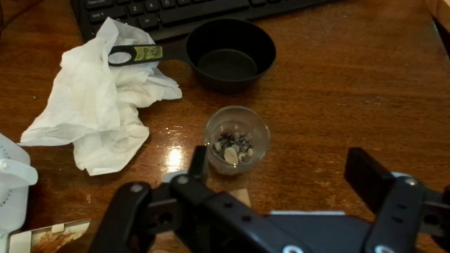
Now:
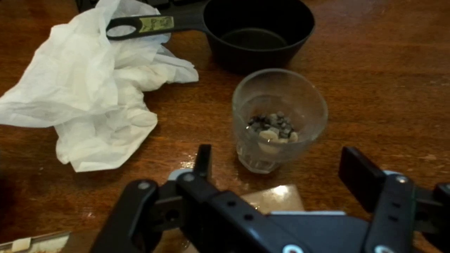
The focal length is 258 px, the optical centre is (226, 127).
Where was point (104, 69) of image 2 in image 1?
[109, 98]
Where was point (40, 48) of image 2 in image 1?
[56, 77]
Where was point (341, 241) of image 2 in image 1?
on the gripper
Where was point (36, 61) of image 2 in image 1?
[55, 89]
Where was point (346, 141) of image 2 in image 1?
[293, 150]
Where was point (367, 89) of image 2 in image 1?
[315, 107]
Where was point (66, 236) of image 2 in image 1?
[88, 222]
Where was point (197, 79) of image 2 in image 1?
[180, 96]
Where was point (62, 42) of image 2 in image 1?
[73, 70]
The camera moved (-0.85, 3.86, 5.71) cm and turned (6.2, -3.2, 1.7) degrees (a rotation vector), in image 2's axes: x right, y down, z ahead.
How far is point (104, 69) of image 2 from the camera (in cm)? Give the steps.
Same point in image 1: (109, 98)
Lens distortion: small
Without the rotation = (109, 98) rotated by (-6.2, 3.2, -1.7) degrees = (126, 130)
Shift in y = 130 − 69 = 61 px
Pixels from centre = 130 − 127 = 3 px
Depth = (focal length × move down − pixels from centre × move ahead) ÷ shift = (258 × 3.86 − 3 × 5.71) ÷ 61 = (995.88 − 17.13) ÷ 61 = 978.75 ÷ 61 = 16.0 cm
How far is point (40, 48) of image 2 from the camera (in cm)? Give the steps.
Same point in image 1: (56, 77)
Lens distortion: small
Without the rotation = (56, 77) rotated by (-6.2, 3.2, -1.7) degrees = (77, 111)
Shift in y = 111 − 48 = 63 px
Pixels from centre = 111 − 127 = -16 px
Depth = (focal length × move down − pixels from centre × move ahead) ÷ shift = (258 × 3.86 − (-16) × 5.71) ÷ 63 = (995.88 − (-91.36)) ÷ 63 = 1087.24 ÷ 63 = 17.3 cm
